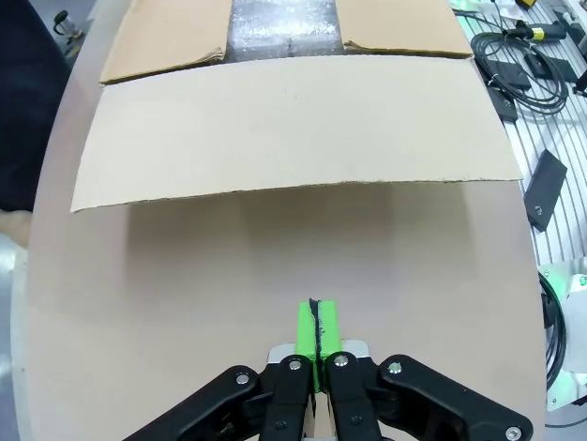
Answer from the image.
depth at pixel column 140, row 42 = 27.9 centimeters.
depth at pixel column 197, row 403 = 8.6 centimeters.
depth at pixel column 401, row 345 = 28.8 centimeters.
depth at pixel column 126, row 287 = 31.5 centimeters.
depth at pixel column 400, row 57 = 25.7 centimeters.
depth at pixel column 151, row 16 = 29.3 centimeters.
